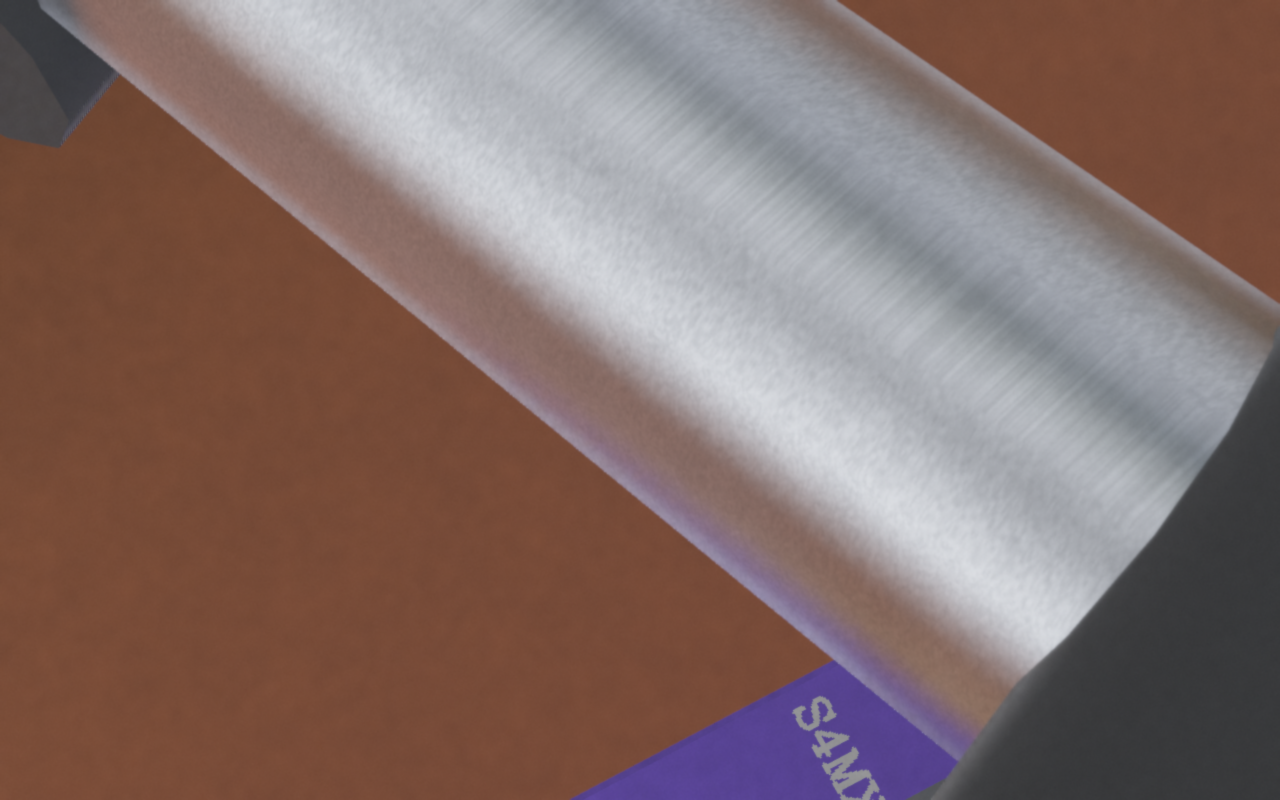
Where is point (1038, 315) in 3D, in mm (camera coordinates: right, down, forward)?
(58, -12, 700)

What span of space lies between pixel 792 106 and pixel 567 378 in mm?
56

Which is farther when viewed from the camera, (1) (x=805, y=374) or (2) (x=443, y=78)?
(2) (x=443, y=78)

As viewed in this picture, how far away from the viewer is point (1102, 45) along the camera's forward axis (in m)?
2.096

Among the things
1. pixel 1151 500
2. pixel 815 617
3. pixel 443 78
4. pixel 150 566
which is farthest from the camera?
pixel 150 566

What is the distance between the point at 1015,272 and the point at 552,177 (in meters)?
0.085

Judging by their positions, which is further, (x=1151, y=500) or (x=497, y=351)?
(x=497, y=351)

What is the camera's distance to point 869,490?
703mm

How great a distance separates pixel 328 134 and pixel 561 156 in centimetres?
5.5

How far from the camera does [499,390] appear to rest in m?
2.048

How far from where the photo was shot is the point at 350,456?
2.039m

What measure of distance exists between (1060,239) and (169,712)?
1.326 m

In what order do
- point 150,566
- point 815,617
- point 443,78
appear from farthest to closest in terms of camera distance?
1. point 150,566
2. point 443,78
3. point 815,617

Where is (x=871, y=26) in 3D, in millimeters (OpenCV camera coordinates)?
(37, -60, 774)

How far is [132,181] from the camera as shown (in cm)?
207.5

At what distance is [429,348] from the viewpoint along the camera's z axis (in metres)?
2.053

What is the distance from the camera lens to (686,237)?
73.4cm

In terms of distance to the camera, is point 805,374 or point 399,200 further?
point 399,200

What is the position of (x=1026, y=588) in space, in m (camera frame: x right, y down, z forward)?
(0.055, 0.027, 0.681)

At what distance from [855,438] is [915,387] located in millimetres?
12

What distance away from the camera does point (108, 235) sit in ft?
6.784

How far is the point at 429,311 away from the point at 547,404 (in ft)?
0.107

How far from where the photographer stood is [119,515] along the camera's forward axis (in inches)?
79.94
